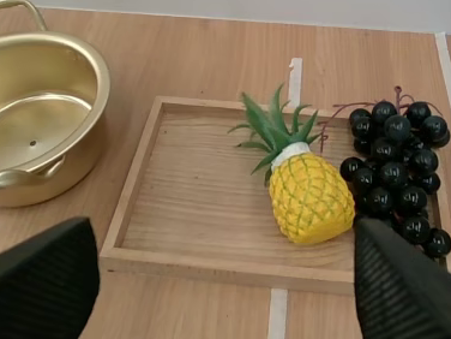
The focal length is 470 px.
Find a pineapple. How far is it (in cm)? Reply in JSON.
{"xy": [313, 204], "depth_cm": 32.3}
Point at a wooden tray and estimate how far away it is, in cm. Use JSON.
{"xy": [193, 216], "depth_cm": 37.6}
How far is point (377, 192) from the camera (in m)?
0.34
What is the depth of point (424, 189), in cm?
36.5
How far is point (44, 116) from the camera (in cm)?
44.4
